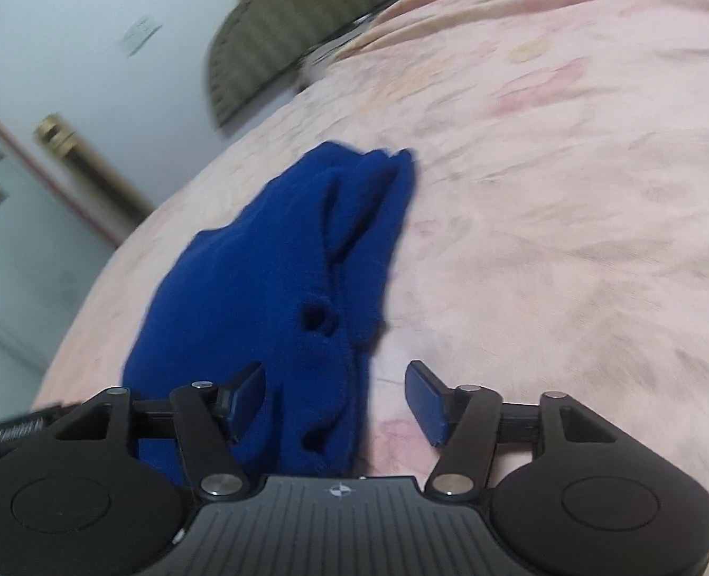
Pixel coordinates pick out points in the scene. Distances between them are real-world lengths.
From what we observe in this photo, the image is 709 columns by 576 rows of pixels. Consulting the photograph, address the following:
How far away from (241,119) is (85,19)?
835 millimetres

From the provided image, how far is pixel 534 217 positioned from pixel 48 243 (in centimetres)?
170.2

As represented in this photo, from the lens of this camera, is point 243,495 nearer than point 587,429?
Yes

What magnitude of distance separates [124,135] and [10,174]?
0.591 metres

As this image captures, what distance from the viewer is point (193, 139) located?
142.5 cm

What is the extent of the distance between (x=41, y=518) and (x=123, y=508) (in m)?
0.014

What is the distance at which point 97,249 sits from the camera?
4.886 ft

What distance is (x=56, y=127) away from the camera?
1.199 m

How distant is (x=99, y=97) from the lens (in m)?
1.213

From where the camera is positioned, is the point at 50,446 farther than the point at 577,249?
No

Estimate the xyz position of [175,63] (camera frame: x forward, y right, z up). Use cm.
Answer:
(122.5, -68.3, 86.3)

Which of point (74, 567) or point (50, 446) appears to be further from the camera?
point (50, 446)

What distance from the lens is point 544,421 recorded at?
7.8 centimetres

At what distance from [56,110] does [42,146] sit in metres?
0.181

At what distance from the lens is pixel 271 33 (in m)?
1.223

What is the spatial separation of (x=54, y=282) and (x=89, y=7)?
3.652ft

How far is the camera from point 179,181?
151.7cm

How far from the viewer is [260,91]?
1.365 metres

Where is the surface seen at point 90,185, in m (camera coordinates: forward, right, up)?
(1.316, -1.084, 0.419)

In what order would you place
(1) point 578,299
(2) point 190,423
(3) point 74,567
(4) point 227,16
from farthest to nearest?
(4) point 227,16 → (1) point 578,299 → (2) point 190,423 → (3) point 74,567

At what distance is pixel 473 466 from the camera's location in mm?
64

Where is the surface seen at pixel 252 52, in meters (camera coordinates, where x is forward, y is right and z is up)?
(1.253, -0.377, 0.882)

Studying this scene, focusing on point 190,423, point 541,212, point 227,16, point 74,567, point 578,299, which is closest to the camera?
point 74,567
